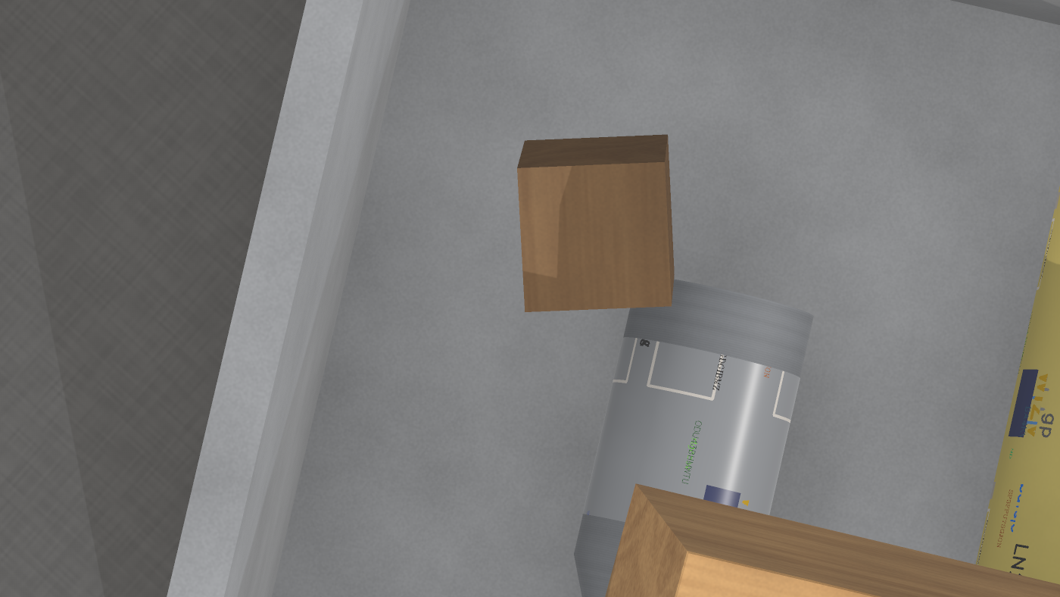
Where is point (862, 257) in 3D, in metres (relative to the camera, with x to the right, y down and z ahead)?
(0.081, -0.010, 1.113)

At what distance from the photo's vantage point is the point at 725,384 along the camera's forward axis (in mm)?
1068

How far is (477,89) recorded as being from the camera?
111.6 centimetres

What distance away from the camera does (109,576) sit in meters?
1.111

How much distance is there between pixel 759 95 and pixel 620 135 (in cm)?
3.5

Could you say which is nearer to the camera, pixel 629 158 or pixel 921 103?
pixel 629 158

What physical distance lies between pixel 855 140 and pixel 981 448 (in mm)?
81

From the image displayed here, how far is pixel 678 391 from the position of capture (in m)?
1.069

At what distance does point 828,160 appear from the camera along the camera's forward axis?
1115mm

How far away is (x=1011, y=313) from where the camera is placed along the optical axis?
111.2cm

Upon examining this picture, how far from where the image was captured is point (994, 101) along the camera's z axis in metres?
1.116

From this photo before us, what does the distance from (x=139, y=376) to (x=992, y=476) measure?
0.208 metres

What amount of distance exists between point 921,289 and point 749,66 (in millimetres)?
68

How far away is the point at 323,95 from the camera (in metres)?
0.948

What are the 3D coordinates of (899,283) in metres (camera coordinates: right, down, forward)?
(0.089, -0.004, 1.113)

